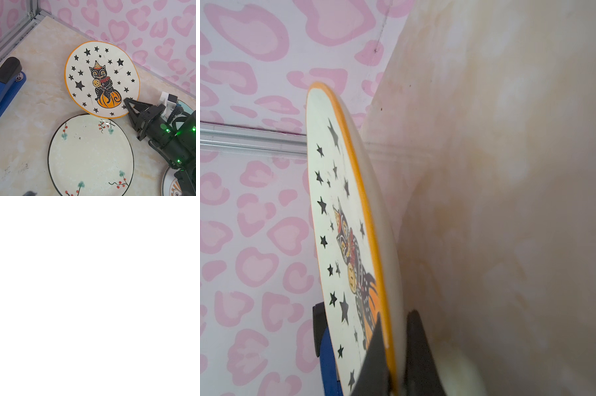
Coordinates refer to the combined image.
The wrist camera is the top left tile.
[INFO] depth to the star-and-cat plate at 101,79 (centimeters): 43.2
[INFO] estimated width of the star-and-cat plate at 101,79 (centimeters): 19.0
